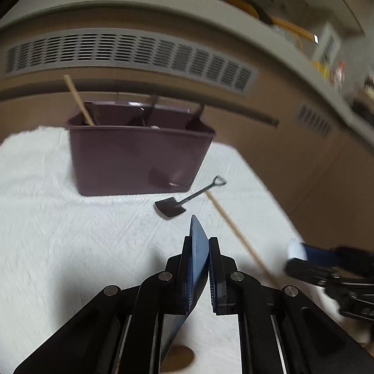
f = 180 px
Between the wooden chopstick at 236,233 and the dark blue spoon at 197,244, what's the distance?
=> 16.9 cm
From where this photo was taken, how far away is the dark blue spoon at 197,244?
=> 11.1 cm
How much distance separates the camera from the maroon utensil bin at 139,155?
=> 21.0 cm
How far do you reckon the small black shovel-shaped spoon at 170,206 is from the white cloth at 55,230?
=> 17.0 cm
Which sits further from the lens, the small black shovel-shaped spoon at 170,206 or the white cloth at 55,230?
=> The small black shovel-shaped spoon
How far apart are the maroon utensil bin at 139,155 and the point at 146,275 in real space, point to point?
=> 14.1 cm
